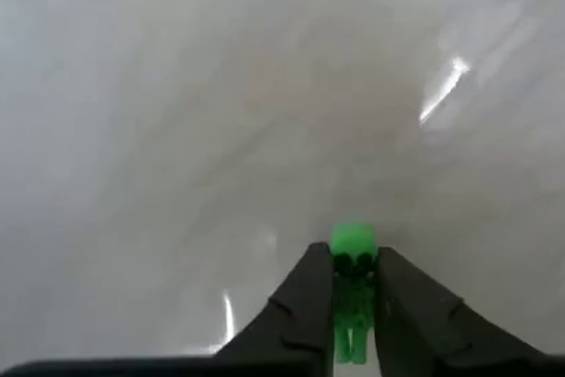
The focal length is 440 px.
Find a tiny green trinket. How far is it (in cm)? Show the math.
Location: (349, 279)
Edges: (352, 223), (359, 363)
Apparent size = sqrt((359 - 352)^2 + (363 - 223)^2) = 140 px
Actual size: about 3.5 cm
Depth = focal length * actual size / apparent size = 440 * 3.5 / 140 = 11.0 cm
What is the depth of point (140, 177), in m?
0.117
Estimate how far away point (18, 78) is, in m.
0.115
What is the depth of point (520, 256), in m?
0.114
